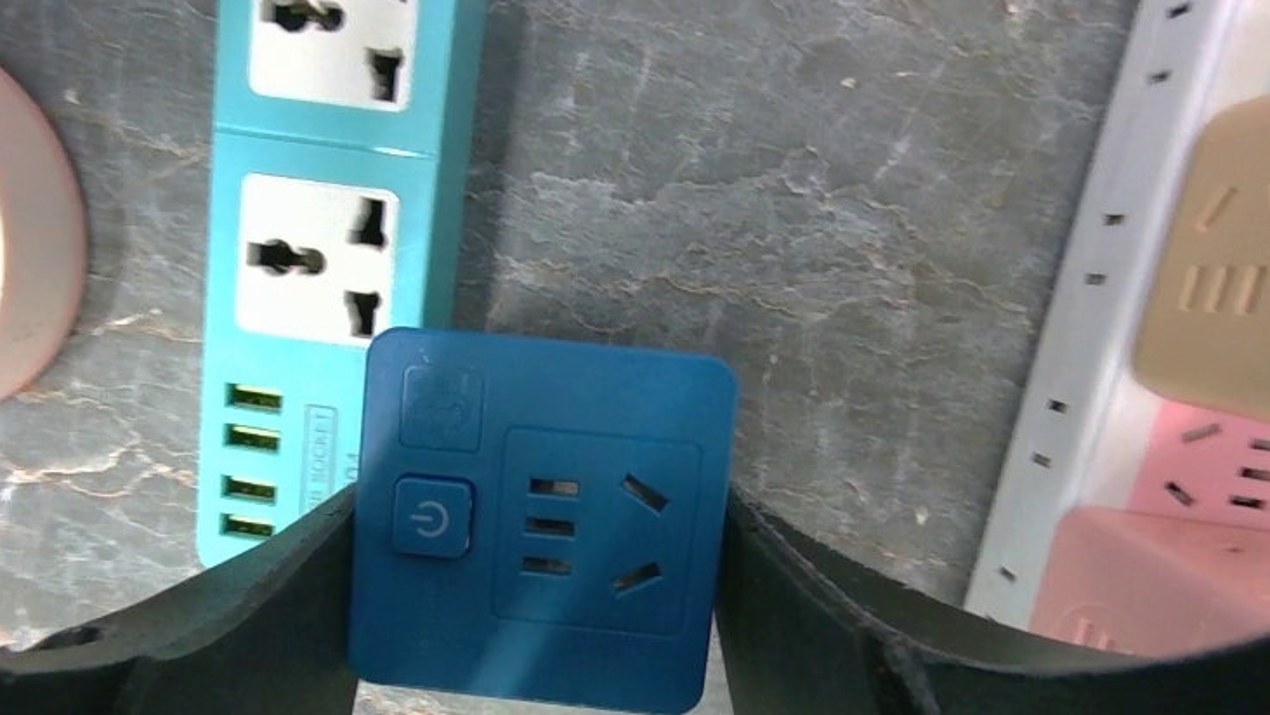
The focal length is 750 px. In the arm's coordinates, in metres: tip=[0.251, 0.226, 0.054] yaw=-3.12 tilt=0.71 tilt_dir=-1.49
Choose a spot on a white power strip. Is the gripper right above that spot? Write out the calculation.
White power strip: at (1204, 52)
Spot straight below the gripper: (541, 496)
Gap right in the image: about 0.128 m
Gap up in the image: about 0.086 m
Image right, in the arm's axes = (cos(yaw), sin(yaw)) = (cos(-3.12), sin(-3.12)) = (-1.000, -0.022)
Image up, in the arm's axes = (-sin(yaw), cos(yaw)) = (0.022, -1.000)
Move = gap right * image right + gap up * image up = 0.128 * (-1.000, -0.022) + 0.086 * (0.022, -1.000) = (-0.126, -0.089) m
Target = tip + move = (0.251, 0.226) + (-0.126, -0.089) = (0.125, 0.137) m
Distance to move = sqrt((-0.126)^2 + (-0.089)^2) = 0.154 m
Lined up (within 0.02 m)? 0.154 >= 0.02, so no
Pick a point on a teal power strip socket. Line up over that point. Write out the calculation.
Teal power strip socket: at (346, 75)
Spot straight below the gripper: (541, 496)
Gap right in the image: about -0.040 m
Gap up in the image: about 0.084 m
Image right, in the arm's axes = (cos(yaw), sin(yaw)) = (cos(-3.12), sin(-3.12)) = (-1.000, -0.022)
Image up, in the arm's axes = (-sin(yaw), cos(yaw)) = (0.022, -1.000)
Move = gap right * image right + gap up * image up = -0.040 * (-1.000, -0.022) + 0.084 * (0.022, -1.000) = (0.042, -0.083) m
Target = tip + move = (0.251, 0.226) + (0.042, -0.083) = (0.293, 0.143) m
Distance to move = sqrt(0.042^2 + (-0.083)^2) = 0.093 m
Lined up before moving (within 0.02 m)? 0.093 >= 0.02, so no
